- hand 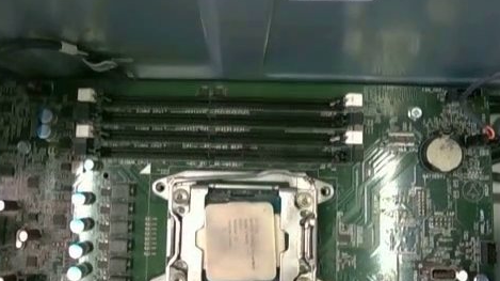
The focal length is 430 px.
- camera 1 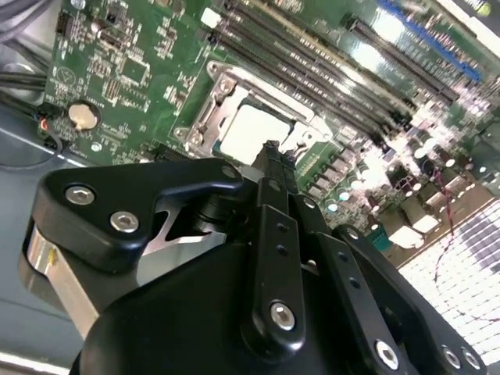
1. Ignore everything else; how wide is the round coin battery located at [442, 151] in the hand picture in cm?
Around 2.2 centimeters, I'd say.
